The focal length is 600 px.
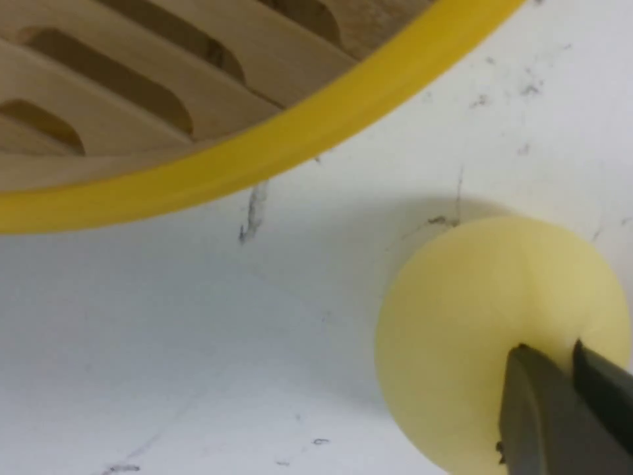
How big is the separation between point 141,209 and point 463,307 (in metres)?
0.07

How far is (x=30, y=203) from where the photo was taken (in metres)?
0.08

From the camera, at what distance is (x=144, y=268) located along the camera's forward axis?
15.2 centimetres

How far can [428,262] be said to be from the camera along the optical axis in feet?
0.41

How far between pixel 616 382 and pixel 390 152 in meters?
0.07

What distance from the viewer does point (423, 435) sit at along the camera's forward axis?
12.5 cm

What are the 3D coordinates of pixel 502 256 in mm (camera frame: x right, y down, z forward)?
(37, 4, 118)

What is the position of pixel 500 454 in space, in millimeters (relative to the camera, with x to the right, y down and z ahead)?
(36, 43, 118)

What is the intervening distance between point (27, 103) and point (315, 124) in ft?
0.25

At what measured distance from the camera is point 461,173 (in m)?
0.14

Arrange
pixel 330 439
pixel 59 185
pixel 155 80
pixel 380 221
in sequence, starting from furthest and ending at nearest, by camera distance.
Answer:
pixel 330 439 → pixel 380 221 → pixel 155 80 → pixel 59 185

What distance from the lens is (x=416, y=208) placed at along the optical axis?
0.14m

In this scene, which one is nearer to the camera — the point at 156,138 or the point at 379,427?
the point at 156,138

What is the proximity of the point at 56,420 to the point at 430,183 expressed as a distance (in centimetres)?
12.4

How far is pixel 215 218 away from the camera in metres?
0.15

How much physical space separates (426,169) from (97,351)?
0.10 m

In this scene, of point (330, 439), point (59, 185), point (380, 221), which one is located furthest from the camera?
point (330, 439)

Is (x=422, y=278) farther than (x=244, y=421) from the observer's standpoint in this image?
No

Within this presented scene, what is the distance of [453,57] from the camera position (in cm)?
7.0

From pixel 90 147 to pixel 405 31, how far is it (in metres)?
0.07

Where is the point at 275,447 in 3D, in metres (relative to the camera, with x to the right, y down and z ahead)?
(-0.011, 0.058, 0.164)

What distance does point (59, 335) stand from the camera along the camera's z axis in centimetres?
16.1

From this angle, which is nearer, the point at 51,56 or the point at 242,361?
the point at 51,56
